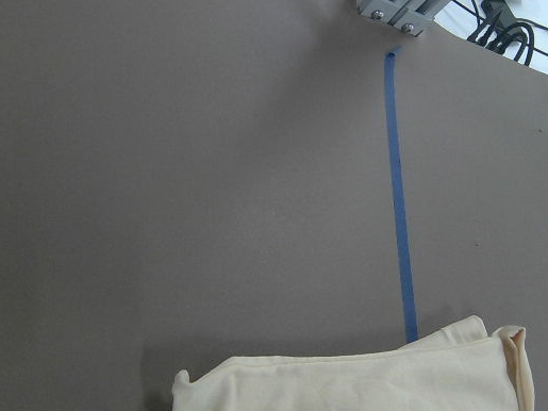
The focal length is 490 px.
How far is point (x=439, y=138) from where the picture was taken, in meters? 0.416 m.
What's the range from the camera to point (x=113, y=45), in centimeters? 30.8 cm.
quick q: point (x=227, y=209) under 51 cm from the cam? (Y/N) Y.
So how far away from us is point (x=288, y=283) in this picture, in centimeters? 30.2 cm.
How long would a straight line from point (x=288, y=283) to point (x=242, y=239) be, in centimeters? 3.9 cm.
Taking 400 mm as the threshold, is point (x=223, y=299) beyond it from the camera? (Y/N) N.
